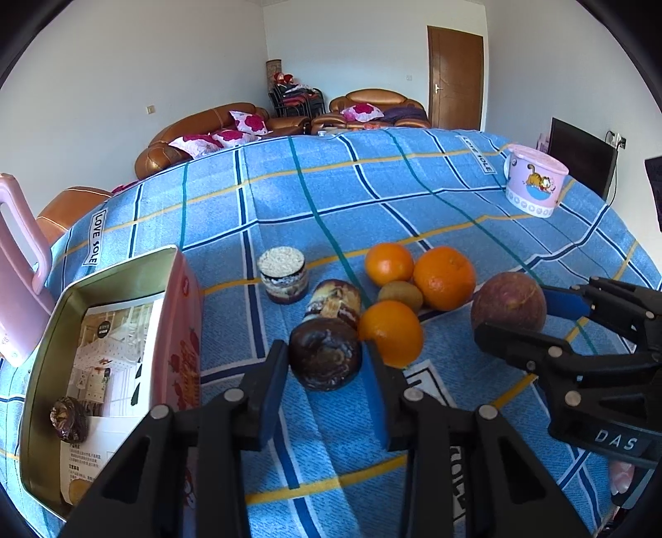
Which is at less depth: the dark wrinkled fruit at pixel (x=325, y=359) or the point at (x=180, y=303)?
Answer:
The dark wrinkled fruit at pixel (x=325, y=359).
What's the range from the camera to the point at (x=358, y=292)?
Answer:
~6.1 in.
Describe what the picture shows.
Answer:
Black grippers reach over a table with a blue striped cloth holding fruit, a mushroom-like item, a metal box and a mug, with brown sofas in the room behind.
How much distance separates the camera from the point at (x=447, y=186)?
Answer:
~12.2 in.
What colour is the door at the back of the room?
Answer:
Brown
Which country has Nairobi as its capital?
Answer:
Kenya
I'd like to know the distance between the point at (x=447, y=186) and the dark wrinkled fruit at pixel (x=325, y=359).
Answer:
~12.3 in.
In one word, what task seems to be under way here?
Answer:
Grasping
